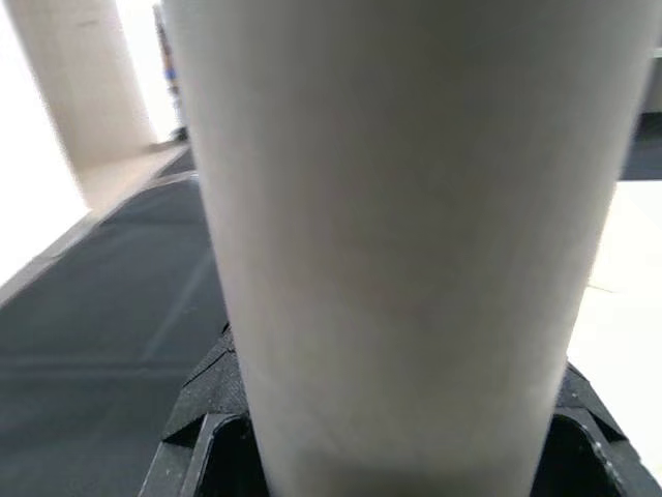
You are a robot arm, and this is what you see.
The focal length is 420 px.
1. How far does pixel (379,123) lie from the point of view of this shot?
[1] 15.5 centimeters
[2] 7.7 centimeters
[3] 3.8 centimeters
[3]
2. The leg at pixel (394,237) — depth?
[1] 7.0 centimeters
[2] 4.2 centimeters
[2]
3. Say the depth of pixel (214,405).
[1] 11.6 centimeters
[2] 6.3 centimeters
[2]
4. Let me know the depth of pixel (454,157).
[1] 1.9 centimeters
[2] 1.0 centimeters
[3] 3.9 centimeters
[3]
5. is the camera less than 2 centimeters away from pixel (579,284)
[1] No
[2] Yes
[1]
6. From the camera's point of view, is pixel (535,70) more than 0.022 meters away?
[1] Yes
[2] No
[1]
